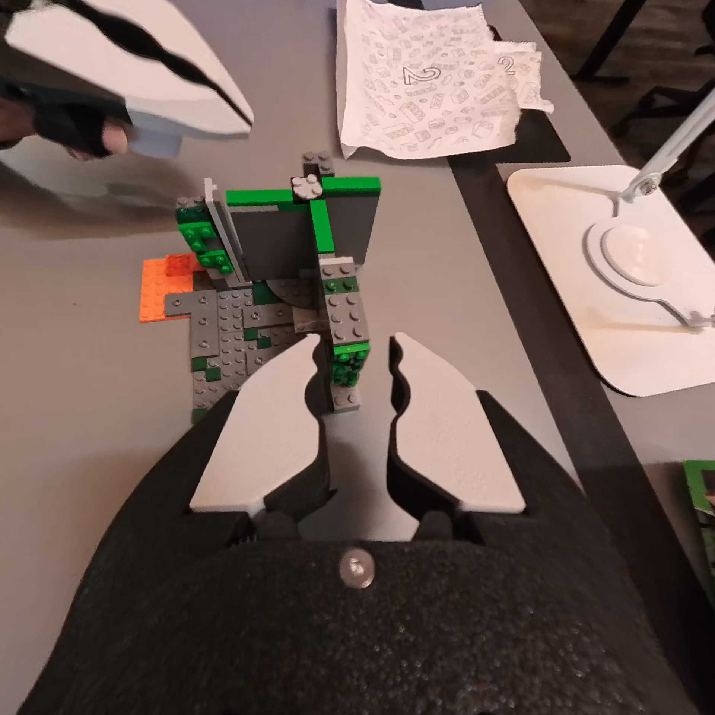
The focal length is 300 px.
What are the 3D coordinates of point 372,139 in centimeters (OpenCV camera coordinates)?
(1.3, -19.6, 27.0)

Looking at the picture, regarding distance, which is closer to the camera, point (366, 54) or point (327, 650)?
point (327, 650)

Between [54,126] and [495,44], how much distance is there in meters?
0.423

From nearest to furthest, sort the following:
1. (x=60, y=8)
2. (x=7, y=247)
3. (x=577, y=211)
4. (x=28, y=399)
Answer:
(x=60, y=8)
(x=28, y=399)
(x=7, y=247)
(x=577, y=211)

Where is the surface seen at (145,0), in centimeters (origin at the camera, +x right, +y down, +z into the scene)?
(-9.9, -16.7, 14.0)

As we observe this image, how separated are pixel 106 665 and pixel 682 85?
325.1cm

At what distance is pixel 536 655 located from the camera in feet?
0.134

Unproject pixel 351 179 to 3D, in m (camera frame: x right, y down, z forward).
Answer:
(-0.003, -0.096, 0.162)

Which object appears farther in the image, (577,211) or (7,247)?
(577,211)

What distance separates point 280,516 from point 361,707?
0.030 m

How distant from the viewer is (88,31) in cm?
13.1

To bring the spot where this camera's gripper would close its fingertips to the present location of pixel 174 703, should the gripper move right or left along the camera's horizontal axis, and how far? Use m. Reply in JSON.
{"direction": "left", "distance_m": 0.023}

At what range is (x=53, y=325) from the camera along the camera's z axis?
0.190 meters

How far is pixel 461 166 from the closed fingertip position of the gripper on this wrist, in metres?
0.246

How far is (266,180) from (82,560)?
27.7cm

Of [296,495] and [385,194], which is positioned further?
[385,194]

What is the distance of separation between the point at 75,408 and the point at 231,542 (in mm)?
182

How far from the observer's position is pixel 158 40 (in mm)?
141

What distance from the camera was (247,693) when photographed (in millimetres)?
38

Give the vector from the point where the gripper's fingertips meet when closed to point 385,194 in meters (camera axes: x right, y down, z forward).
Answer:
(0.025, -0.134, 0.119)

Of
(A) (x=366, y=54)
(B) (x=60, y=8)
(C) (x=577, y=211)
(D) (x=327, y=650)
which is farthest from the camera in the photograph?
(A) (x=366, y=54)

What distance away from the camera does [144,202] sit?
0.759ft

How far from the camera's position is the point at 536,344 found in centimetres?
22.4

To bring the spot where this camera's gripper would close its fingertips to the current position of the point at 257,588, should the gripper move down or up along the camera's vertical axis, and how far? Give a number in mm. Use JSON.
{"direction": "down", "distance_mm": 45}

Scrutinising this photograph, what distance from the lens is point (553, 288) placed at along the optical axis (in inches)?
9.67

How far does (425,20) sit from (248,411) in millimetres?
513

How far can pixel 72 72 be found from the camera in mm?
128
